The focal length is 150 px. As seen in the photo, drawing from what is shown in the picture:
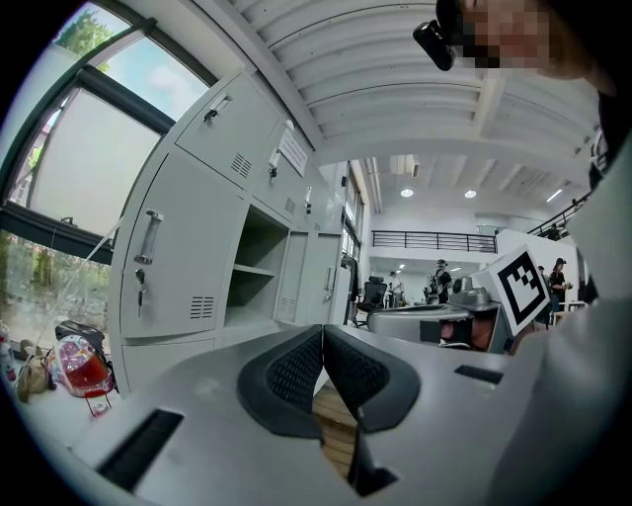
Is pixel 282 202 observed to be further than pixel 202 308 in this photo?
Yes

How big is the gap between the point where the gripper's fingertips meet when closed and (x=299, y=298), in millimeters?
522

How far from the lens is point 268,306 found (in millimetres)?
660

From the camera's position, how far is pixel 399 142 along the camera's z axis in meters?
1.253

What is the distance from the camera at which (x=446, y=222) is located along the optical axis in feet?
16.054

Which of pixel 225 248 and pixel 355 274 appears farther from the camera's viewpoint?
pixel 355 274

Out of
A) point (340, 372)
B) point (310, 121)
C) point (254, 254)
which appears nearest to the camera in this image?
point (340, 372)

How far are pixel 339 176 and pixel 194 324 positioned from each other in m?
2.833

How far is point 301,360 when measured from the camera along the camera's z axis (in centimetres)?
7.7

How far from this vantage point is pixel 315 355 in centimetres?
9.2

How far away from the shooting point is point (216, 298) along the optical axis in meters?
0.377

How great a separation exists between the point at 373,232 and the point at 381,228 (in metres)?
0.369

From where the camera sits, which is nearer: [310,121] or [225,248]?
[225,248]

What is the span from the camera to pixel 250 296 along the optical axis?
723 millimetres

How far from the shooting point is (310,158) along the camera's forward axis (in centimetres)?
80.0

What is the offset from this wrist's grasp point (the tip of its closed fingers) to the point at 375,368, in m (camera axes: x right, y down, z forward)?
(0.018, 0.000, -0.053)

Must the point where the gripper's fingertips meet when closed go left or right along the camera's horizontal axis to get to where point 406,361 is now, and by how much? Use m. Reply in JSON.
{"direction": "right", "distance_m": 0.032}

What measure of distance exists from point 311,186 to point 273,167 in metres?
0.323

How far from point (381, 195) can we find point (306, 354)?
6.657 metres

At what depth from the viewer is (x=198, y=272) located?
32.8 centimetres

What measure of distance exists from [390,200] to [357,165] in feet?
7.452

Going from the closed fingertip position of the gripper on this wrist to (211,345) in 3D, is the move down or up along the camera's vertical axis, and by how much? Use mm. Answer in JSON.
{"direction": "down", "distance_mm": 223}

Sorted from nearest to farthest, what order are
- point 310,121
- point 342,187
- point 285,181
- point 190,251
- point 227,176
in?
1. point 190,251
2. point 227,176
3. point 285,181
4. point 310,121
5. point 342,187

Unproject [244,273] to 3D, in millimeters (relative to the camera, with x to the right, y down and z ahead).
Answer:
(-413, 113, 782)

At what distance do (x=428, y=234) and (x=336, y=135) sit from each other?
5.492 meters

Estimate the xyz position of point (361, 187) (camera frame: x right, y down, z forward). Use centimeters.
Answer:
(164.5, -249.2, 528.3)

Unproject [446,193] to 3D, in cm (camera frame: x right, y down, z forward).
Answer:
(510.2, -238.2, 463.9)
